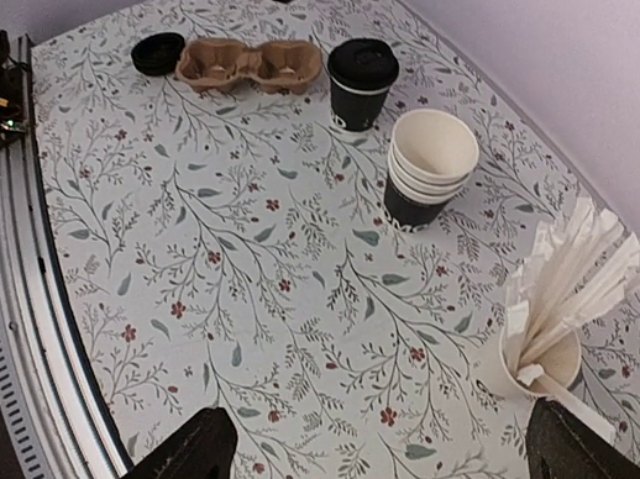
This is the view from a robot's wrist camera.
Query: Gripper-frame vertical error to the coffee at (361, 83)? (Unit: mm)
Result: Up by 25 mm.
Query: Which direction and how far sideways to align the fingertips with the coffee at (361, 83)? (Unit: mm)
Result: Left by 12 mm.
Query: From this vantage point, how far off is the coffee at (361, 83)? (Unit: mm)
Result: 476 mm.
